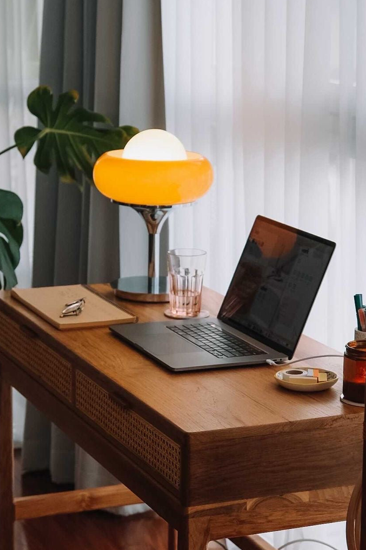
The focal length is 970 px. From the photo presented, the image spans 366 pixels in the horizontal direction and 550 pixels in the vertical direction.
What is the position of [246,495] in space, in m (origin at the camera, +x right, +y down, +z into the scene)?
(0.10, 0.33, 1.47)

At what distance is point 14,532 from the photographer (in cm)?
273

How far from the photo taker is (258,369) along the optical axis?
1734mm

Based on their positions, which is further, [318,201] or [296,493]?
[318,201]

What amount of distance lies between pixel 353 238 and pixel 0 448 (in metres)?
0.99

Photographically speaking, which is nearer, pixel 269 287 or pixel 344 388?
pixel 344 388

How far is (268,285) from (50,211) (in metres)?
1.37

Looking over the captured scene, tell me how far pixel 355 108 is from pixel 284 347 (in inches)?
23.8

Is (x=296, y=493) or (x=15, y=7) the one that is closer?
(x=296, y=493)

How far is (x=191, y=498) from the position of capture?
56.2 inches

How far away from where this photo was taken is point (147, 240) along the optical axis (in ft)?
9.45

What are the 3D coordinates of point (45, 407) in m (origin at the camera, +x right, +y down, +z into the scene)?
(-0.29, 0.28, 2.02)

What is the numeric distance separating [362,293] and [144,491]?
0.79 m

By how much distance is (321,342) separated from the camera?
2264mm

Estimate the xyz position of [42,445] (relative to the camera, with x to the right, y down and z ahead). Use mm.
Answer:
(-464, 566, 3193)

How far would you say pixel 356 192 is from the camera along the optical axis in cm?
209

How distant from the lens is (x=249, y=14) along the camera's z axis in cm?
241

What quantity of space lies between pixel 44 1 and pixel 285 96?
103 centimetres

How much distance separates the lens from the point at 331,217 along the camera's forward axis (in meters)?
2.21

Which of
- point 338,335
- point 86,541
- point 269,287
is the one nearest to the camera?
point 269,287

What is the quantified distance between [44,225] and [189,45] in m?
0.75

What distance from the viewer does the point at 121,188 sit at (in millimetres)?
2148

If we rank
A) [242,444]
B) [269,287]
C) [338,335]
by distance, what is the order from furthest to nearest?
[338,335] → [269,287] → [242,444]
